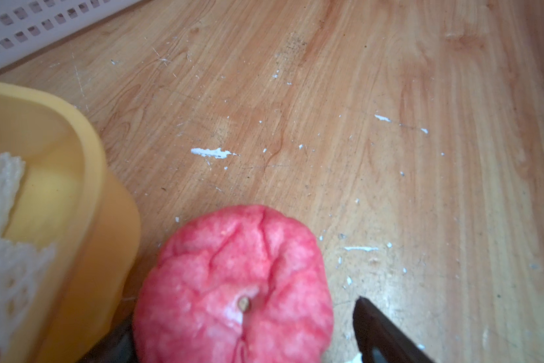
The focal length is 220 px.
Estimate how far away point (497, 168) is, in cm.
16.4
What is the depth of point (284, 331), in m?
0.070
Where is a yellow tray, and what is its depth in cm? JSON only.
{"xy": [59, 217], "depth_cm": 13.1}
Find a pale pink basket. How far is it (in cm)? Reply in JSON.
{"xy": [28, 16], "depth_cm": 16.5}
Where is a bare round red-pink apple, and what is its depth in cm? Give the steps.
Pixel: (233, 312)
Edges: (139, 296), (330, 296)
Span in pixels = 330 - 139 = 191 px
True span ≈ 6.7 cm
Depth = focal length * true span / span in pixels = 220 * 6.7 / 191 = 7.7 cm
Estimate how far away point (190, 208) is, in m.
0.142
